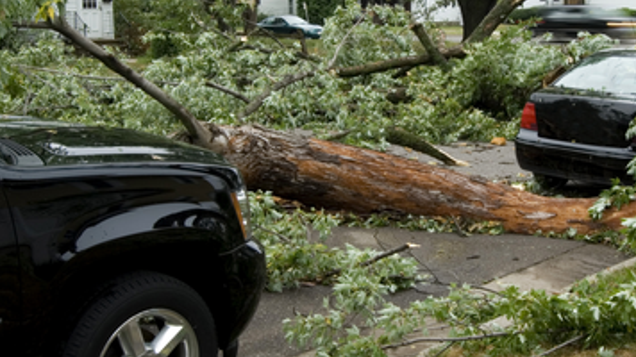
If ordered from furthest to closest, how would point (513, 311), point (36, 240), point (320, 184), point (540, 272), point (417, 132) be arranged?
point (417, 132) > point (320, 184) > point (540, 272) > point (513, 311) > point (36, 240)

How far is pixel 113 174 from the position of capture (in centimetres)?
415

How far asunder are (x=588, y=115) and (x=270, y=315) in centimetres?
408

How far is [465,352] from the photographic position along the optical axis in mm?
5163

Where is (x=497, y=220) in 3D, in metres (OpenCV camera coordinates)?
(1.52, 0.36, 8.18)

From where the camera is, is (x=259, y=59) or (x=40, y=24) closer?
(x=40, y=24)

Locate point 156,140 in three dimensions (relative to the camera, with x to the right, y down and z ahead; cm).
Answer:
(-81, -20, 500)

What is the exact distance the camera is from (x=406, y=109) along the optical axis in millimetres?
13062

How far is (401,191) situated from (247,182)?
4.30 feet

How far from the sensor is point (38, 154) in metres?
4.24

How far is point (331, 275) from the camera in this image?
6.86 metres

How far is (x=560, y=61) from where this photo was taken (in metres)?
12.9

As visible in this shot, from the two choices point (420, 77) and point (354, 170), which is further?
point (420, 77)

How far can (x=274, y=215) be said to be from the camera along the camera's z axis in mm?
7279

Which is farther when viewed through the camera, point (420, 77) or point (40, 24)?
point (420, 77)

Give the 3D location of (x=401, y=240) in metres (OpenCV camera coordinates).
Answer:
(0.68, 0.50, 7.95)

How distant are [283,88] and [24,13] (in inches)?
194

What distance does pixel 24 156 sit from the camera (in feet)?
13.6

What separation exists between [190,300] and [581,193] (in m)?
6.23

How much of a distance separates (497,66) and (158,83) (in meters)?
4.80

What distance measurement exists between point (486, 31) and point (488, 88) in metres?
1.46

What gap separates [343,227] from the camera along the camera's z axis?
27.4 feet

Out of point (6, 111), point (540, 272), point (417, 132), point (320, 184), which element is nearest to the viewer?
point (540, 272)
